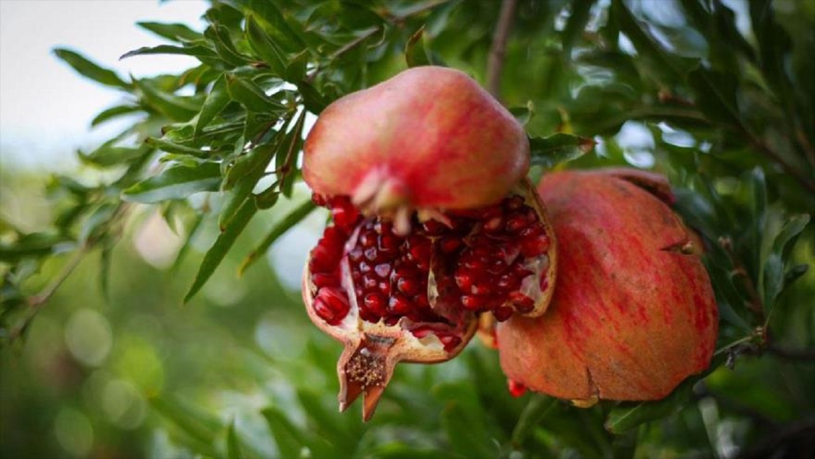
How far is the pomegranate calyx at (366, 371) away from the green leaf at (221, 247)?
a) 2.7 inches b) 5.2 inches c) 0.7 inches d) 1.4 inches
a)

Answer this for the image: the pomegranate calyx at (366, 371) closer to the camera than the point at (742, 222)?
a) No b) Yes
b)

Can you tell if the whole pomegranate at (421, 224) is more than 23 inches away from the camera?
a) Yes b) No
b)

depth of the green leaf at (221, 247)
a) 5.3 inches b) 17.1 inches c) 9.5 inches d) 30.7 inches
b)

When you look at this photo, can you tell me which of the two, the point at (561, 152) or the point at (326, 153), is positioned farther away from the camera that took it?
a) the point at (326, 153) b) the point at (561, 152)
b)

What's the distance from my viewpoint to the point at (798, 132)?
a) 12.1 inches b) 6.9 inches c) 21.1 inches
c)

